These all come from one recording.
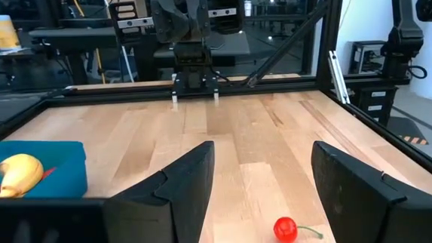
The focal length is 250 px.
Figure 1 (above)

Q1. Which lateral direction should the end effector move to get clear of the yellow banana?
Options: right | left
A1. right

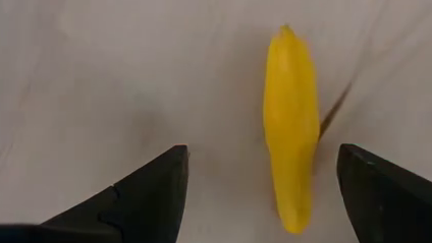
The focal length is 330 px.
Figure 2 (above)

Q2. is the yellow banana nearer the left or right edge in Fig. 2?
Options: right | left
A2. right

